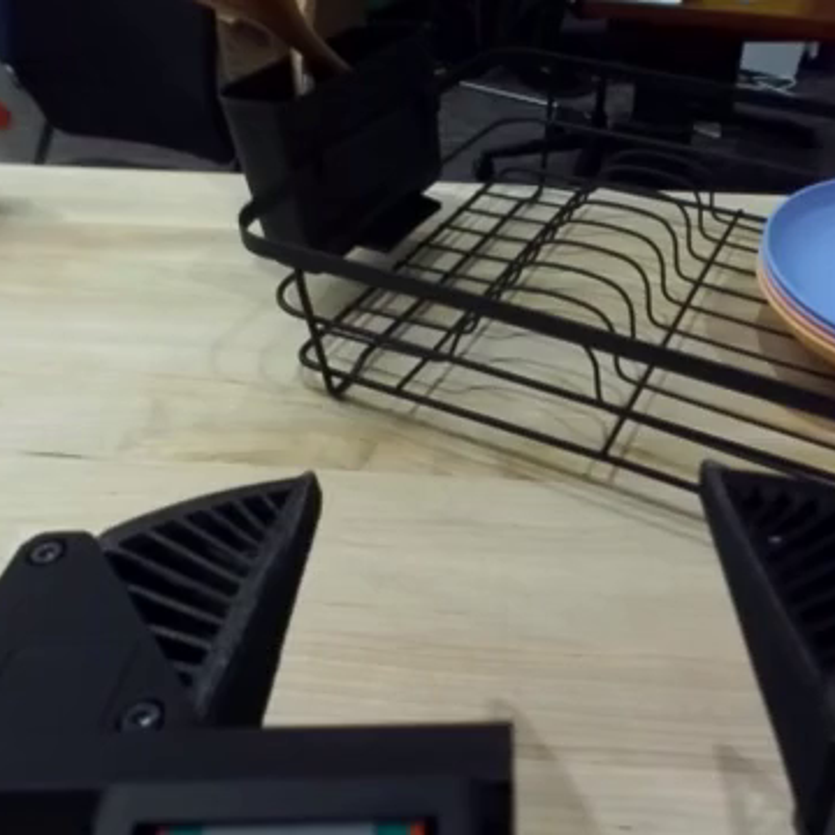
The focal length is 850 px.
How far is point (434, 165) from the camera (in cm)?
53.7
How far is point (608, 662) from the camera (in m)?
0.328
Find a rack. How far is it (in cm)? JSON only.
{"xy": [645, 316], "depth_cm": 51.1}
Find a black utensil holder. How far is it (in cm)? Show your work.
Position in the image: (337, 147)
Edge pixels: (326, 80), (381, 247)
Size in pixels = √((381 - 326)² + (247 - 80)²) = 176 px
Real size ≈ 10.1 cm
Distance = focal length · real size / size in pixels = 850 · 10.1 / 176 = 48.8 cm
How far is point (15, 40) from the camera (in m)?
1.554
